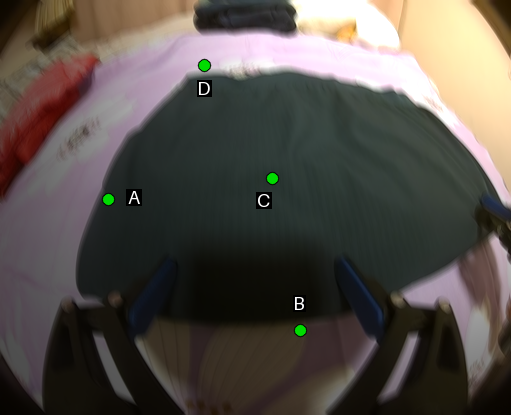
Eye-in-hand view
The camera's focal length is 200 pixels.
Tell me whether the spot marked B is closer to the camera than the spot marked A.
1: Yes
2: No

1: Yes

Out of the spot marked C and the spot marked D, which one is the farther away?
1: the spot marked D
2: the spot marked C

1: the spot marked D

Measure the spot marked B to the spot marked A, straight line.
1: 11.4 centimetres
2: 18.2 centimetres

2: 18.2 centimetres

